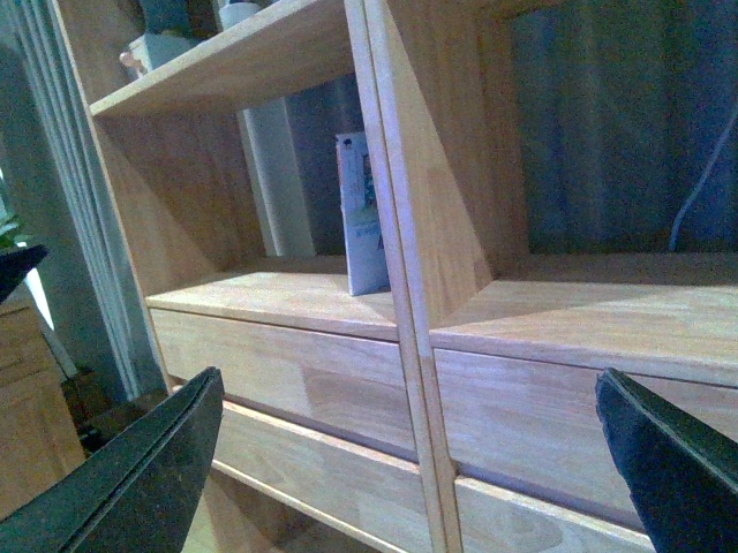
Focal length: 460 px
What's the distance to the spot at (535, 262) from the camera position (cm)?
Around 62.8 cm.
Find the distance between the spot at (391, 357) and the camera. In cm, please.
It's 49.3 cm away.
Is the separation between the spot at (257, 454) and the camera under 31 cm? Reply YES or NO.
NO
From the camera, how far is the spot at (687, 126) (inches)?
Depth: 23.1 in.
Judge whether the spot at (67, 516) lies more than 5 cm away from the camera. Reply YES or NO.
YES
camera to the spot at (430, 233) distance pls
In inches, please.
17.8 in.
